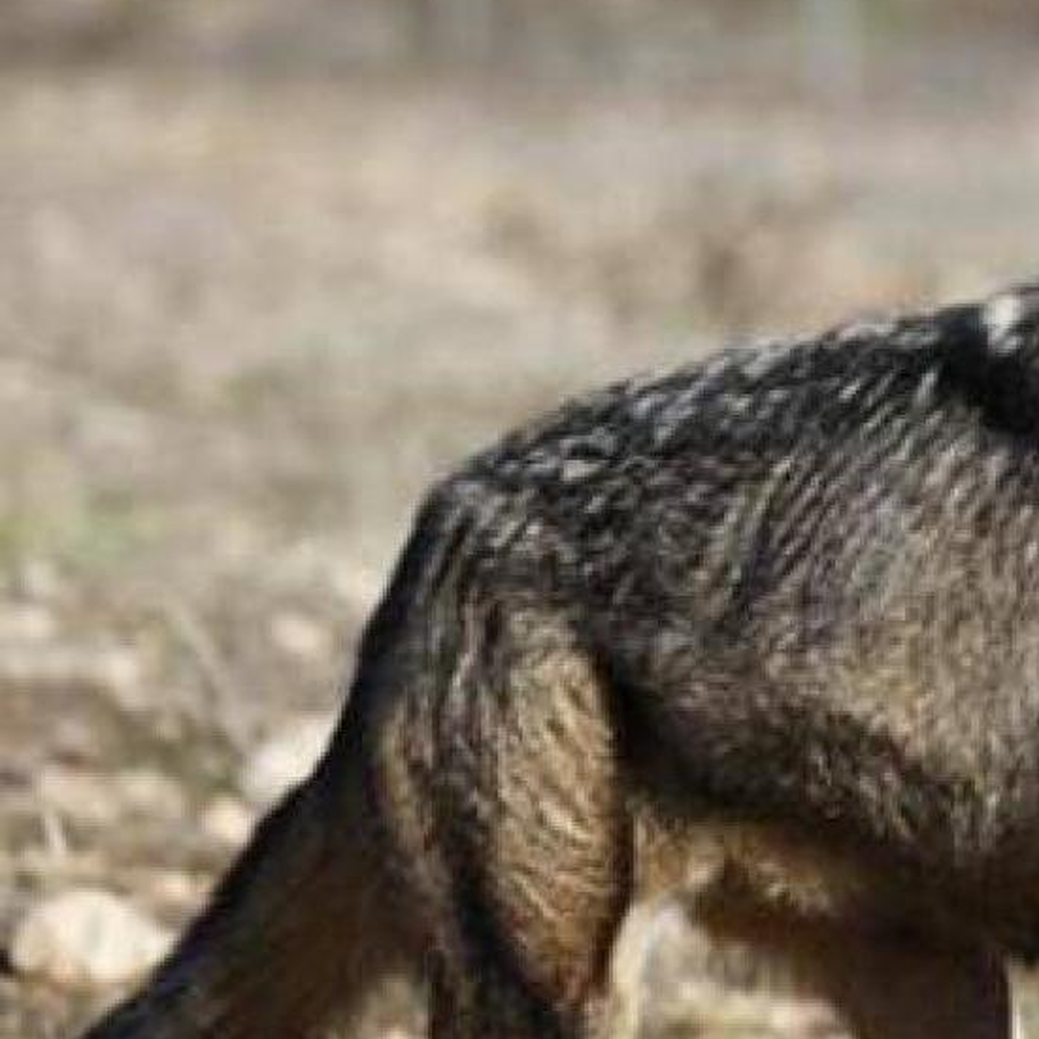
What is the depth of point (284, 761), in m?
11.508
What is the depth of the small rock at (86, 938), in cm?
950.8
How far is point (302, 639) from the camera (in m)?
13.250
